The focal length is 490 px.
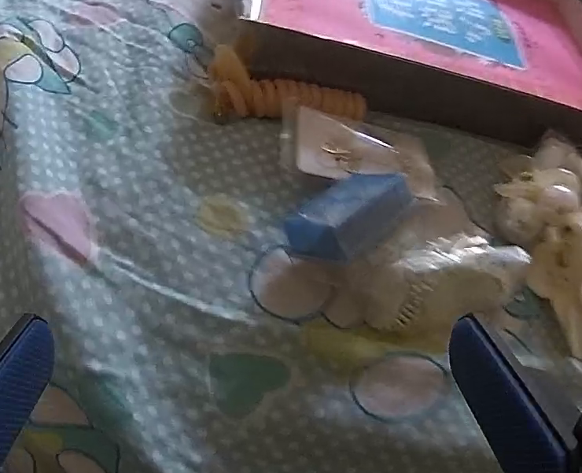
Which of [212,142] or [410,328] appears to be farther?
[212,142]

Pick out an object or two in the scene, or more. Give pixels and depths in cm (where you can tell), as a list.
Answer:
- blue clip (349, 218): 16.1 cm
- yellow spiral hair tie (282, 97)
- shallow dark box (440, 80): 21.8 cm

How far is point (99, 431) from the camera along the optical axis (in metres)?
0.148

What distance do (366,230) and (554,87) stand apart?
23.7 cm

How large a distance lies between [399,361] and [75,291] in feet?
0.396

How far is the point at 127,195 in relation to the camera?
186 millimetres

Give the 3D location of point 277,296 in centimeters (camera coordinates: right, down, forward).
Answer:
(-0.5, 2.2, 18.1)

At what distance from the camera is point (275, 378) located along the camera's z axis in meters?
0.167

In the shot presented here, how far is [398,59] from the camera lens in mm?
209

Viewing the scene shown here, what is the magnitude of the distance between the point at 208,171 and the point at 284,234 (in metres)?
0.042

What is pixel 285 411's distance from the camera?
16.4 cm

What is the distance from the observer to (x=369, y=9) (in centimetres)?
28.9

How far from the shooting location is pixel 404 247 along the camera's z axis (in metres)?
0.191

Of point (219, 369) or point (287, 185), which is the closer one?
point (219, 369)

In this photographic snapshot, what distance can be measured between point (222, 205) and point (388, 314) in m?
0.078

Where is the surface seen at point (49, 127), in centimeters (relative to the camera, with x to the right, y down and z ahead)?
(-10.5, -4.7, 19.0)

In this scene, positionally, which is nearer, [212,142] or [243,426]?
[243,426]

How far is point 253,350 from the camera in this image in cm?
16.8
